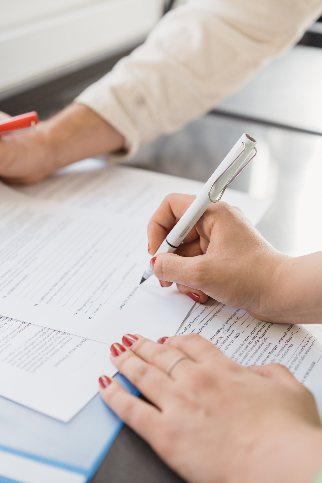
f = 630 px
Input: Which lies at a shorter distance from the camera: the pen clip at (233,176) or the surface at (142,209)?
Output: The pen clip at (233,176) sits closer.
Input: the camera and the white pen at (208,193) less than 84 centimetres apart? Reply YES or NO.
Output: YES
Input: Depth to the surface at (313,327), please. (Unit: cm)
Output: Depth: 42.5 centimetres.
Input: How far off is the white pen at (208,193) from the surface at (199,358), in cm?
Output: It comes to 11.1 centimetres.
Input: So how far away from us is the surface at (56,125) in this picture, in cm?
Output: Looks like 61.7 centimetres.
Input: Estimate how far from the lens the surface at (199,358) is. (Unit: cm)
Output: Around 38.5 centimetres.
